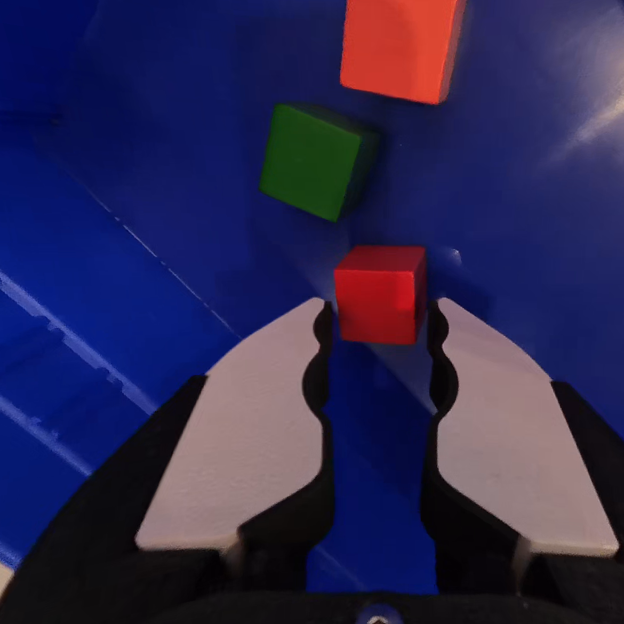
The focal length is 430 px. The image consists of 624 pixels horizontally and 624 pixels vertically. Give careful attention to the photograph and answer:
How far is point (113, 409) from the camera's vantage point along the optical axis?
5.87 inches

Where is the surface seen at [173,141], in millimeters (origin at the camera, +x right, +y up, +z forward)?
(-46, 60, 165)

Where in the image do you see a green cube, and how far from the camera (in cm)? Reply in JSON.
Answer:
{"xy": [313, 160], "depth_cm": 12.1}

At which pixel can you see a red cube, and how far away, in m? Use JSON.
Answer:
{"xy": [379, 297], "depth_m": 0.128}

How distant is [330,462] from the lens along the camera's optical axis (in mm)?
74

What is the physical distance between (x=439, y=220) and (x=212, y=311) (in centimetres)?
10.3

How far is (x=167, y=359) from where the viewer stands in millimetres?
167

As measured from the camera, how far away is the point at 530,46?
111 millimetres

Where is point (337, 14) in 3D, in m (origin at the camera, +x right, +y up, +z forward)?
(0.009, 0.085, 0.127)

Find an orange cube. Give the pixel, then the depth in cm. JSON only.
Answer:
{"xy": [399, 32], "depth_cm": 10.0}

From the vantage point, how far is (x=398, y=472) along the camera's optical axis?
0.644 ft

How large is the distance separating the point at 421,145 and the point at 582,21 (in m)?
0.051

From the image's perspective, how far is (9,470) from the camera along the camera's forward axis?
126mm

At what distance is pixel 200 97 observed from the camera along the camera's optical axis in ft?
0.504

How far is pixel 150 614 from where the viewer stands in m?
0.057
